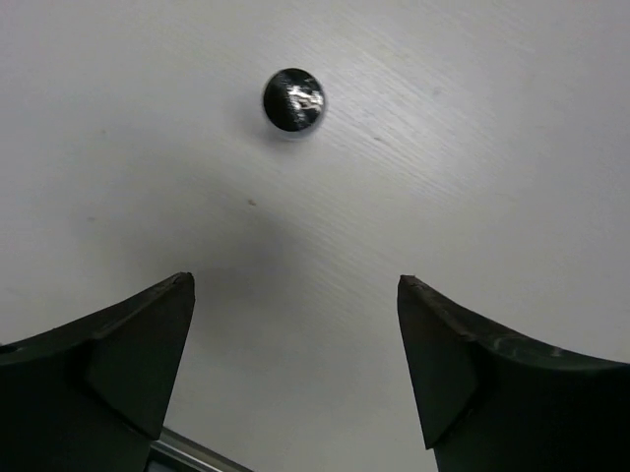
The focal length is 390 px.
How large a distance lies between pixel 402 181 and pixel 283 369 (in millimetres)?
177

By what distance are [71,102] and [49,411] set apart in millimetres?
265

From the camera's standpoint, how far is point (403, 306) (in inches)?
5.49

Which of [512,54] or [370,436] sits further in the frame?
[370,436]

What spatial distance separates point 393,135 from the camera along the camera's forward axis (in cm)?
27.5

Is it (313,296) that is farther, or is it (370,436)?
(370,436)

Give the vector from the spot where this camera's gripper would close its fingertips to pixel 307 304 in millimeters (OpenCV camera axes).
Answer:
(5, 34, 154)

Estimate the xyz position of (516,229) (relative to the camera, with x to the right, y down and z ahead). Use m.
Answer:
(0.158, -0.008, 0.291)

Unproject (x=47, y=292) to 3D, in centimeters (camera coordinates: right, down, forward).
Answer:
(-20.4, 4.2, 30.1)

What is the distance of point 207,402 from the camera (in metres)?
0.32

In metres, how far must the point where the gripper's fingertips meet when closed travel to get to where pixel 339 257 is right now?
0.15

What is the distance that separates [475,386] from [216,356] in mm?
267

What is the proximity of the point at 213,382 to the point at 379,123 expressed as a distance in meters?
0.24

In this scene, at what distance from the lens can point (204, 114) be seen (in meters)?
0.27

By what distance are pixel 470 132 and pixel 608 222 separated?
13.0 centimetres

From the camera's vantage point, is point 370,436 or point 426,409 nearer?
point 426,409

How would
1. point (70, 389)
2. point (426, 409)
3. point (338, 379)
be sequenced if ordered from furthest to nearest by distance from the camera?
point (338, 379), point (426, 409), point (70, 389)

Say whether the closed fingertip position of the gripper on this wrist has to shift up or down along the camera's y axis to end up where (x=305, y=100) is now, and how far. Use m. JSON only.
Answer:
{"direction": "up", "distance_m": 0.083}

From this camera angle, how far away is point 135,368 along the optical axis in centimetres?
10.1

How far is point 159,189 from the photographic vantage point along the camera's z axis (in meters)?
0.28

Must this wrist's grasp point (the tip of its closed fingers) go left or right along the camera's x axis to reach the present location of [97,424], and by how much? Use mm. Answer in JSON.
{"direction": "left", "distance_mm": 41}

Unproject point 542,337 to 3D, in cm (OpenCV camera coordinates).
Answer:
(19.1, 8.0, 31.1)

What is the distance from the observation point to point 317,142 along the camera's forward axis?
0.28 metres

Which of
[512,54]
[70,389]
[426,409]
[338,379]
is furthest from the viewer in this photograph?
[338,379]

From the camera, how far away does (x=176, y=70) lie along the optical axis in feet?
0.87

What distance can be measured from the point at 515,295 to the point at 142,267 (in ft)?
0.96

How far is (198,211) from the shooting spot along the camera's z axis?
0.940 feet
